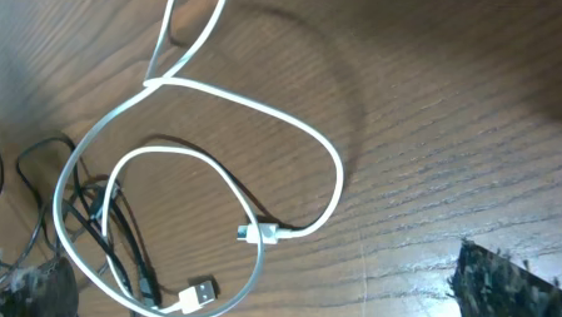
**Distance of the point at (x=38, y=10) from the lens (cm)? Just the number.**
33.0

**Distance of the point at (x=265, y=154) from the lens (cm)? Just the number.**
21.6

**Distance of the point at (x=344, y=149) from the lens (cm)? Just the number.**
19.1

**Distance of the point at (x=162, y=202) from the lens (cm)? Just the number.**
26.8

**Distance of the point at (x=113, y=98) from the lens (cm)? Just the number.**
28.6

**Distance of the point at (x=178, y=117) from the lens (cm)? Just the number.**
25.0

